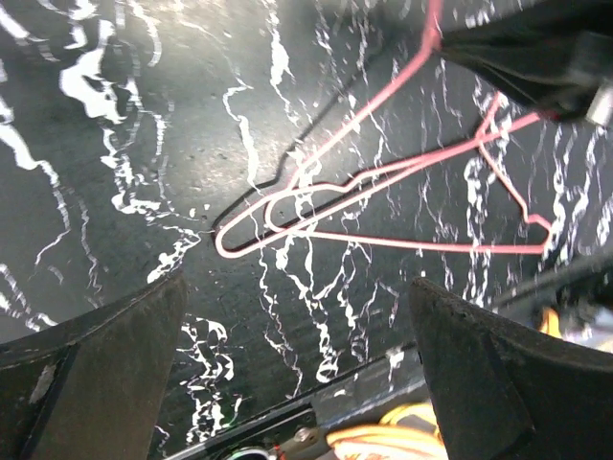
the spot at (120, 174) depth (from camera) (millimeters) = 258
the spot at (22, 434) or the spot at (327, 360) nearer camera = spot at (22, 434)
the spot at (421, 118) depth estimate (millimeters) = 336
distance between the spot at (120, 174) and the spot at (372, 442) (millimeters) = 425
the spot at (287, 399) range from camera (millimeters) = 426
